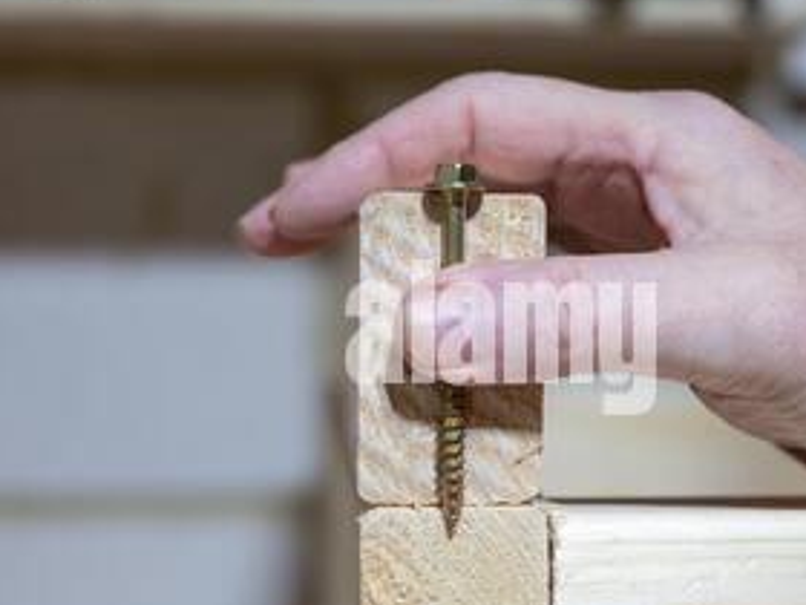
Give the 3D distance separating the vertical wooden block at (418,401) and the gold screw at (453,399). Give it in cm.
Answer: 0.8 cm
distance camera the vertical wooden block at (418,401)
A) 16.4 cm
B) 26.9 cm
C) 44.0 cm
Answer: C
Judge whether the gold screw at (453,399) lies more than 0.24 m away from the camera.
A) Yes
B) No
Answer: A
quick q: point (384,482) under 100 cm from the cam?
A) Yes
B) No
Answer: A
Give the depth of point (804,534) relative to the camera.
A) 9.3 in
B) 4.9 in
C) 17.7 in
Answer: C
